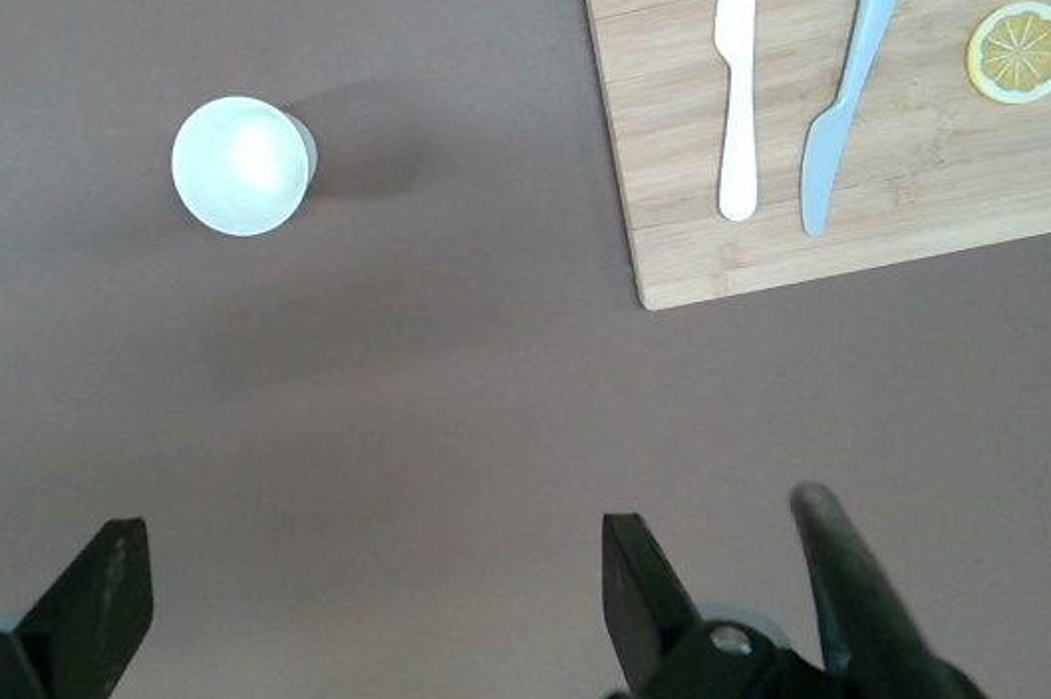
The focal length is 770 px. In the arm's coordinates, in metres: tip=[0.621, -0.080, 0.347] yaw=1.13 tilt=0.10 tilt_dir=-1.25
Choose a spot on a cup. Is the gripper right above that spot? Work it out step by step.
Cup: at (243, 159)
Where the gripper would land: (443, 240)
Gap right in the picture ~ -0.122 m
Gap up in the picture ~ 0.055 m
Picture right, in the arm's axes = (cos(yaw), sin(yaw)) = (cos(1.13), sin(1.13)) = (0.427, 0.904)
Picture up, in the arm's axes = (-sin(yaw), cos(yaw)) = (-0.904, 0.427)
Move = gap right * picture right + gap up * picture up = -0.122 * (0.427, 0.904) + 0.055 * (-0.904, 0.427) = (-0.102, -0.087) m
New position = tip + move = (0.621, -0.080) + (-0.102, -0.087) = (0.519, -0.167) m
Distance to move = sqrt((-0.102)**2 + (-0.087)**2) = 0.134 m
Lined up (within 0.02 m)? 0.134 >= 0.02, so no
